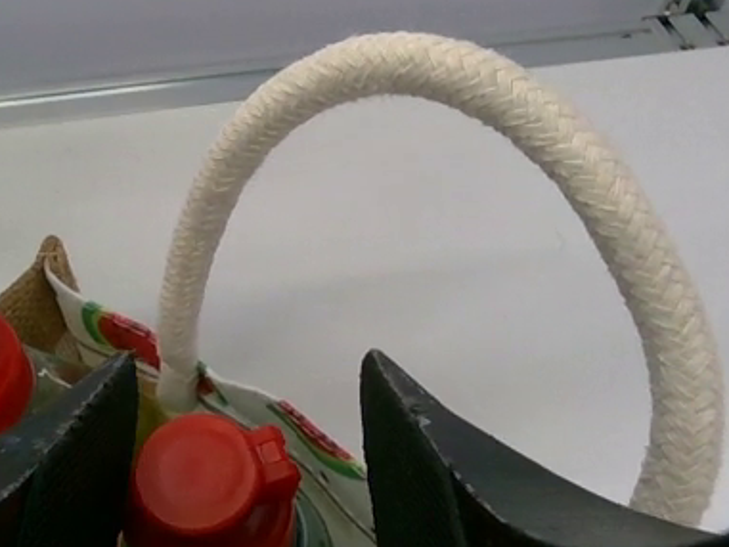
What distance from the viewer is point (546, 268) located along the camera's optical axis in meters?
0.416

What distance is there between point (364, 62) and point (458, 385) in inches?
10.57

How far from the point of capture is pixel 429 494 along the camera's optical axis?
90 millimetres

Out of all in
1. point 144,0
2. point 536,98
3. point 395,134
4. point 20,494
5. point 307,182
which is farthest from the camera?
point 144,0

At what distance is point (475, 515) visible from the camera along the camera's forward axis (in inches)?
3.02

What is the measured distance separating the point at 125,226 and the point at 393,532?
13.05 inches

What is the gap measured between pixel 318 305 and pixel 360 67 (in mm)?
275

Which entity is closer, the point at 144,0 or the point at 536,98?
the point at 536,98

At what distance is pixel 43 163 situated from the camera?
1.412 ft

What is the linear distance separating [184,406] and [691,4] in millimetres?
568

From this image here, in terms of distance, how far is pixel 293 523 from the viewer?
13.3cm

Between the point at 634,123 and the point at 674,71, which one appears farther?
the point at 674,71

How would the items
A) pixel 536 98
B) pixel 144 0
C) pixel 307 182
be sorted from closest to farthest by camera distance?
pixel 536 98
pixel 307 182
pixel 144 0

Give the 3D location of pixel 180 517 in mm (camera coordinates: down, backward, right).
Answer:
(37, -113, -28)

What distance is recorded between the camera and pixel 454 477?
0.293 ft

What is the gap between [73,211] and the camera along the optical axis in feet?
1.344

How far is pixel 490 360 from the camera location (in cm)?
37.8

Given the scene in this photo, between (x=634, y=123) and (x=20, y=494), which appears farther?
(x=634, y=123)

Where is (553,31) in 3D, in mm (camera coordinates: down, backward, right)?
(-187, -598, 144)

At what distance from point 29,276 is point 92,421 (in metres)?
0.109

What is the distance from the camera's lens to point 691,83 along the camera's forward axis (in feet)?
1.711

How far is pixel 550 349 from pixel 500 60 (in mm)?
291

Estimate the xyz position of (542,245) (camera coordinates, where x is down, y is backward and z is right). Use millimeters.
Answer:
(-15, -426, 96)
